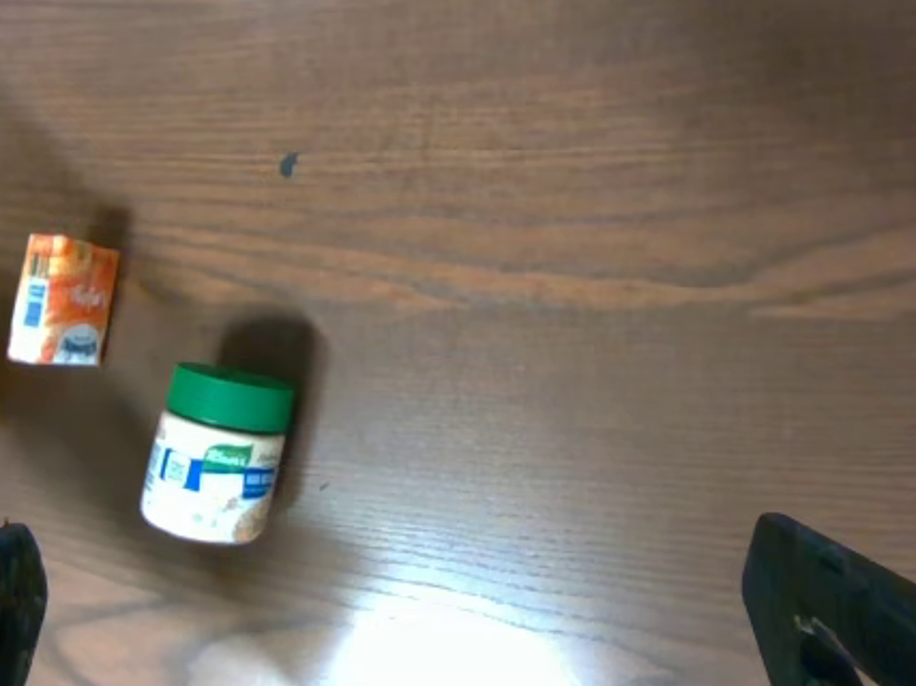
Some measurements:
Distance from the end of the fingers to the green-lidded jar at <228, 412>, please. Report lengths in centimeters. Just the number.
26.5
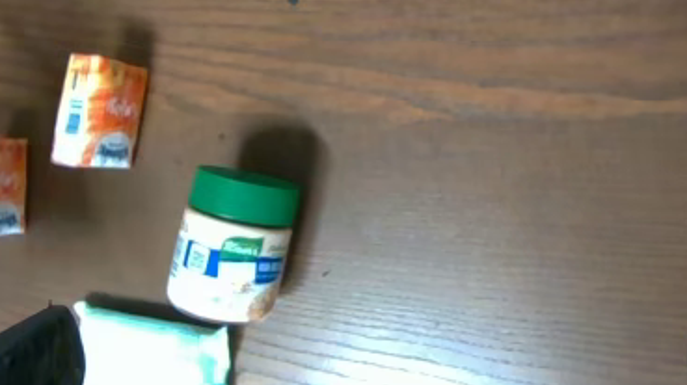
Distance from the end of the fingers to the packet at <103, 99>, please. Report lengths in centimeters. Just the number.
36.4
